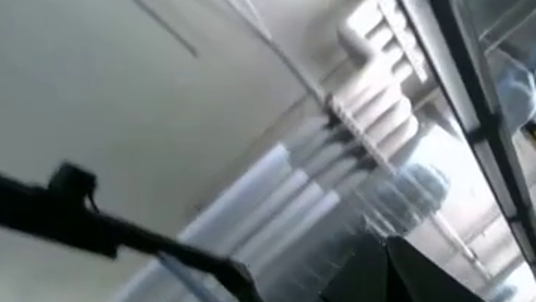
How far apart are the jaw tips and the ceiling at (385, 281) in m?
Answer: about 0.027m
